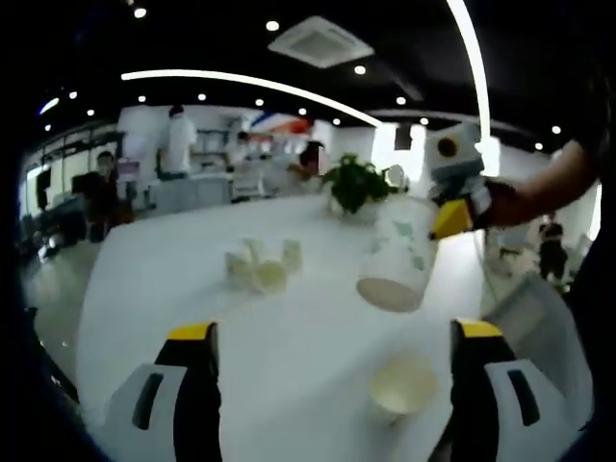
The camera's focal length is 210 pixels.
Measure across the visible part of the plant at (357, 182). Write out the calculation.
Real size ≈ 21.8 cm
Edge pixels: (338, 200), (375, 168)
Size in the image = sqrt((375 - 338)^2 + (200 - 168)^2) = 49 px
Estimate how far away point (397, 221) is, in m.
0.154
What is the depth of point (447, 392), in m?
0.186
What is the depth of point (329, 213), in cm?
104.8
